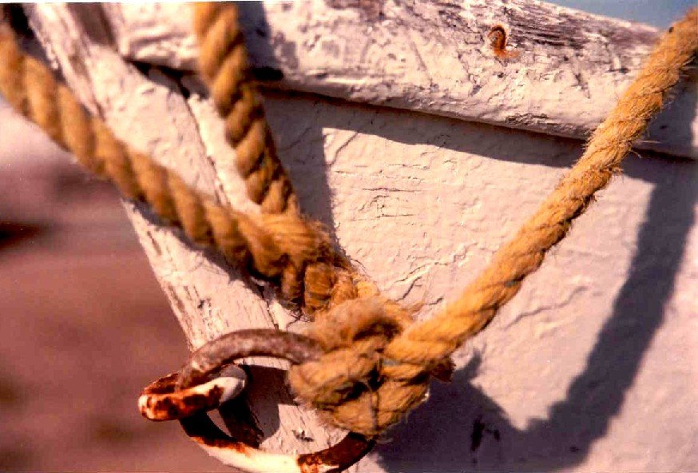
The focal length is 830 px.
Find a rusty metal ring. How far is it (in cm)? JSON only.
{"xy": [189, 397], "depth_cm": 32.4}
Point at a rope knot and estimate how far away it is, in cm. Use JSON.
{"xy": [360, 367], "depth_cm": 31.1}
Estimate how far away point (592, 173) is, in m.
0.353
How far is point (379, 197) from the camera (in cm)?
36.2
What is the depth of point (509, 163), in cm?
38.5
